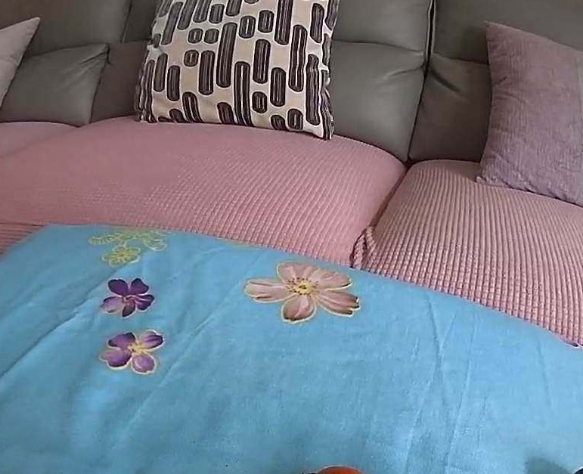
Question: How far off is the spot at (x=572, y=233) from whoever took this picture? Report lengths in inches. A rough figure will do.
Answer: 22 inches

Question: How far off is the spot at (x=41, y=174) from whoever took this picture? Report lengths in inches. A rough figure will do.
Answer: 25 inches

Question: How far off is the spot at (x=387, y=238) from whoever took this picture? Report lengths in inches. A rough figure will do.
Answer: 21 inches

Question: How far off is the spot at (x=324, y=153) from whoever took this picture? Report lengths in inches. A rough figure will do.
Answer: 30 inches

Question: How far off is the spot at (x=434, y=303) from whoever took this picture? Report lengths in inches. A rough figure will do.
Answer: 14 inches

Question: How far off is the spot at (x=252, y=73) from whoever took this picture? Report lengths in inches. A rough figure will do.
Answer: 32 inches

